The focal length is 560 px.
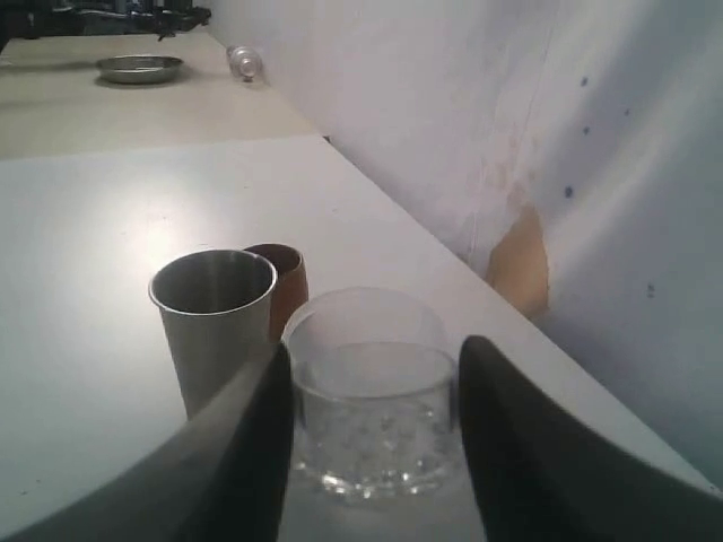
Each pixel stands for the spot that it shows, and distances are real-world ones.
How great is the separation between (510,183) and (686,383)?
28.7 centimetres

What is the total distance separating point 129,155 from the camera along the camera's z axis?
1.023 metres

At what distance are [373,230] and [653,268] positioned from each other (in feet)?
1.244

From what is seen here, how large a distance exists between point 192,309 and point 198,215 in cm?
39.0

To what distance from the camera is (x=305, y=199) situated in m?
0.882

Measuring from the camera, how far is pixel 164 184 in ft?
2.966

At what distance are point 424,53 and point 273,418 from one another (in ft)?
2.561

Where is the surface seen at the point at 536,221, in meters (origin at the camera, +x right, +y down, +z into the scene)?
(0.201, -0.026, 0.642)

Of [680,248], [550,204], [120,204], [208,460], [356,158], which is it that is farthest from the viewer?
[356,158]

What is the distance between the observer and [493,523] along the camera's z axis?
0.096m

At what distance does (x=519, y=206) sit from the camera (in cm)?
66.4

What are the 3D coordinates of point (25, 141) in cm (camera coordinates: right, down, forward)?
(-63.9, -19.7, 107.2)

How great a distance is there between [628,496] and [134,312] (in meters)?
0.581

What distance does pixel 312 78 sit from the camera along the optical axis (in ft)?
4.097

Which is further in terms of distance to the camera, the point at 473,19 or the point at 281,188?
the point at 281,188

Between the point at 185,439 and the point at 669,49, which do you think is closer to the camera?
the point at 185,439

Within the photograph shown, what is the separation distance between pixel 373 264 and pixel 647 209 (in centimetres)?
31.8

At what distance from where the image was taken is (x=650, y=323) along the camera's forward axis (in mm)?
518

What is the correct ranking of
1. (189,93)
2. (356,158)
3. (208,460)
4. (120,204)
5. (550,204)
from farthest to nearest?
(189,93)
(356,158)
(120,204)
(550,204)
(208,460)

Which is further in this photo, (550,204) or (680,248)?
(550,204)

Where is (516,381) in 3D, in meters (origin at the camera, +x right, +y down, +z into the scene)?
(0.027, 0.023, 0.096)

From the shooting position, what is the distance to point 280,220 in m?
0.803

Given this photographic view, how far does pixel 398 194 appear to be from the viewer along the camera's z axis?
37.06 inches
